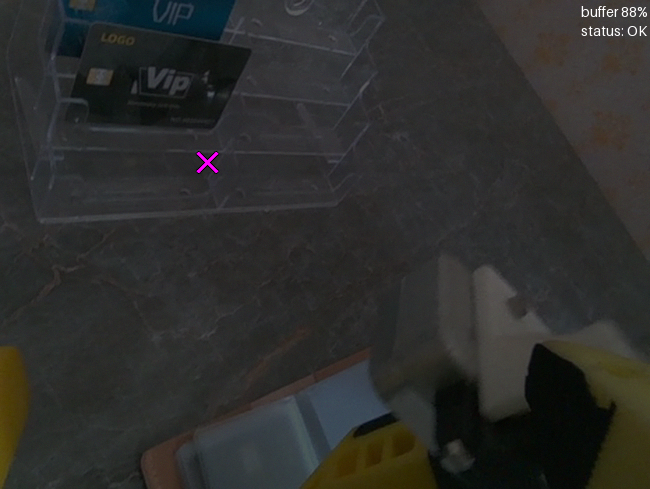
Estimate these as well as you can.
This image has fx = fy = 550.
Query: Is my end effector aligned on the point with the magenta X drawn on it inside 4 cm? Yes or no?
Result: No
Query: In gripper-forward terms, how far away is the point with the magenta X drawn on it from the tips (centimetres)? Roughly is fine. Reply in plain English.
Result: 22 cm along the approach axis.
